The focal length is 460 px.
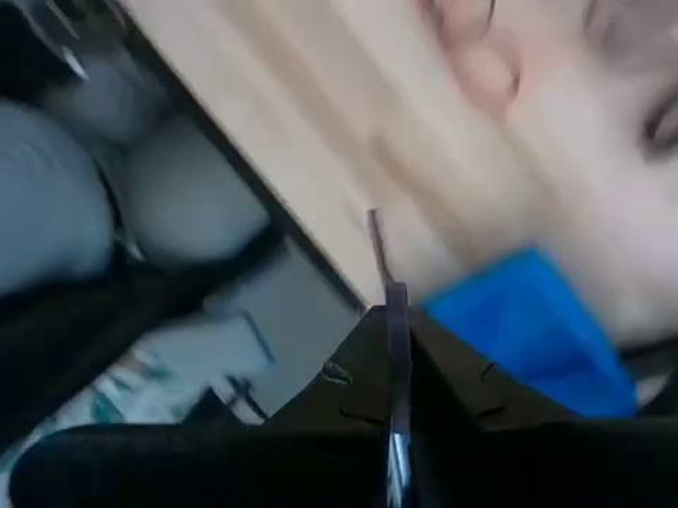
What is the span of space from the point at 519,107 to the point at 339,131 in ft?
0.427

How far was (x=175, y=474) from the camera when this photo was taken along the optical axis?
0.114ft

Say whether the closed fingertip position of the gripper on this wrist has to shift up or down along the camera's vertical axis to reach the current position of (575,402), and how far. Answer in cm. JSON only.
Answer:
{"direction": "down", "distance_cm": 8.9}

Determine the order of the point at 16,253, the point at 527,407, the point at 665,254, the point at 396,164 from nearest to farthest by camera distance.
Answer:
the point at 527,407 < the point at 665,254 < the point at 396,164 < the point at 16,253

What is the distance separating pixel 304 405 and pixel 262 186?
14.37 inches

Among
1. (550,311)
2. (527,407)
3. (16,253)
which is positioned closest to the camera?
(527,407)

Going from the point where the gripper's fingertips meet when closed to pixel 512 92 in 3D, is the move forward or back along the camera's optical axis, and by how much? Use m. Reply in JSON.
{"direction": "forward", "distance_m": 0.162}

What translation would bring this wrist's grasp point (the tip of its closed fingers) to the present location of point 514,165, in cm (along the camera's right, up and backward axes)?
(9.8, 7.5, -18.2)

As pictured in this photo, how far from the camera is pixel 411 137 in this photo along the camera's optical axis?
0.317 m

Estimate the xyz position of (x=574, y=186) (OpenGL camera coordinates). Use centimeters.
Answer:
(14.6, 4.2, -27.7)

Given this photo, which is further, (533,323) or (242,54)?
(242,54)

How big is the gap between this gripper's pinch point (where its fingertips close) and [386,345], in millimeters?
27

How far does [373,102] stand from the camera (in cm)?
31.9

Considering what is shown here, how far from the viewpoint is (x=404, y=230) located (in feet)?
1.169

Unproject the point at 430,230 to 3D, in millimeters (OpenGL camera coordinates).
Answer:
(69, 18, -345)

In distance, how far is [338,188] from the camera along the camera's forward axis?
0.370m

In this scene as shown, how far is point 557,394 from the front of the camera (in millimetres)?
331

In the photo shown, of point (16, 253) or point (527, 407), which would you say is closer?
point (527, 407)

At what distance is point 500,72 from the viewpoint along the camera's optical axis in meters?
0.268

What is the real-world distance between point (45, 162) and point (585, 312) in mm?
558

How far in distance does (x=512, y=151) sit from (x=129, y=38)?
1.125 feet

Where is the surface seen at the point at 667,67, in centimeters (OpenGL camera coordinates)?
(17.0, 9.7, -22.7)

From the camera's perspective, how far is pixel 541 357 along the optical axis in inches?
12.91

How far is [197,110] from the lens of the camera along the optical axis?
40.8 centimetres

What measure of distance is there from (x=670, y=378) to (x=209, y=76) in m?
0.404

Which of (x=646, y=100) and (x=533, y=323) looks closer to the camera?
(x=646, y=100)
